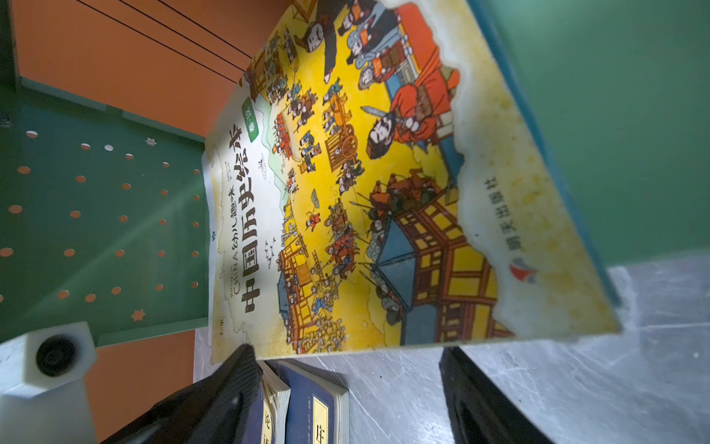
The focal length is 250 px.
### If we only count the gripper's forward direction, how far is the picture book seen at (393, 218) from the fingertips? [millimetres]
36 millimetres

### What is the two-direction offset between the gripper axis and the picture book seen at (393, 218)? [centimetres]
1.9 centimetres to the right and 3.8 centimetres up

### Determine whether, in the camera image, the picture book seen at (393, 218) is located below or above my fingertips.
above

